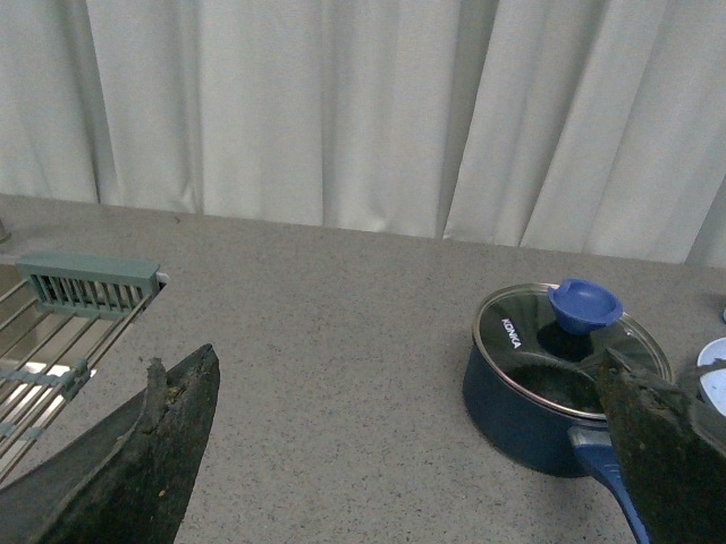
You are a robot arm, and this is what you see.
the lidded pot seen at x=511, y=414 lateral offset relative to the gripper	right 11 centimetres
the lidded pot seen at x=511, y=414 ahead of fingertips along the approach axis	19 centimetres
